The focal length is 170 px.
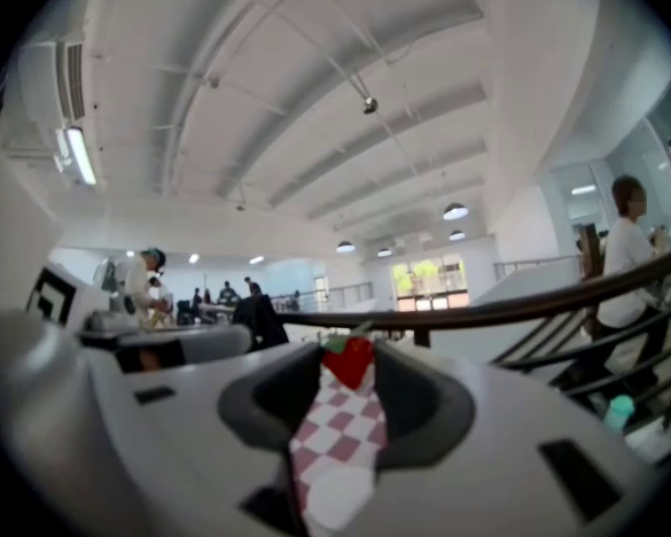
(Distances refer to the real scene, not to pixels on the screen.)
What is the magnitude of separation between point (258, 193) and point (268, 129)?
2.27 meters

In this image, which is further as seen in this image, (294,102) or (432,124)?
(432,124)

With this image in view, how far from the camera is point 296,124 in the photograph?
201.4 centimetres

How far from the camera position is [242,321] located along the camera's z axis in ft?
2.95

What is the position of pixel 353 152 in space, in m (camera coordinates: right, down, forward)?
(0.347, -2.308, 2.989)

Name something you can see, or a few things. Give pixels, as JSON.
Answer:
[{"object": "white plate", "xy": [337, 496]}]

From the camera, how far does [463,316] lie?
45.2cm

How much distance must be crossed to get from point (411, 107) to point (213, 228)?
4.88 meters

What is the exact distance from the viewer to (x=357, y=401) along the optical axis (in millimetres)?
515

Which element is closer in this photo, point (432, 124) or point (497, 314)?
point (497, 314)

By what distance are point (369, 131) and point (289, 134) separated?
1.47 metres

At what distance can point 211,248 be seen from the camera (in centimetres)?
373.7

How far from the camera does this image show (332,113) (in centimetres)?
211.6

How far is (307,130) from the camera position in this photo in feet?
7.95

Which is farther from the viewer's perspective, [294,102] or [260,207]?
[260,207]

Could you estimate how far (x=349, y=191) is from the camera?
4687mm

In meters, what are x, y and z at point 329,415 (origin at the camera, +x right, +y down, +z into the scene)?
(-0.023, 0.469, 0.457)

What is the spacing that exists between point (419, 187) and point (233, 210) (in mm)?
5167
